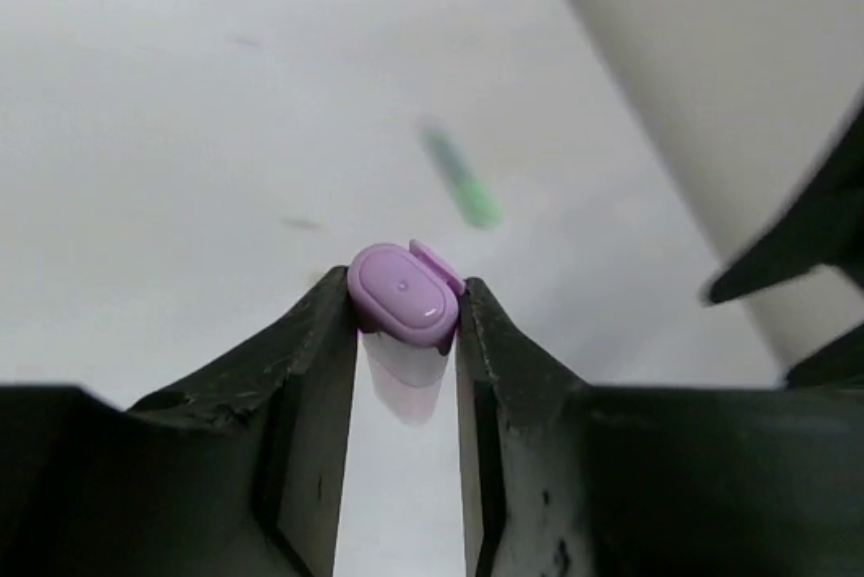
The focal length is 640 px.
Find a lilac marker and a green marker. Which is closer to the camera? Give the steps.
Lilac marker: at (403, 290), depth ≈ 13.3 cm
Green marker: at (463, 176), depth ≈ 59.8 cm
Compare the depths: 13.3 < 59.8
Closer: lilac marker
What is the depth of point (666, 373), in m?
0.643
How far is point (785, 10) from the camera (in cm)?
77.2
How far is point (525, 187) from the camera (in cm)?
64.2
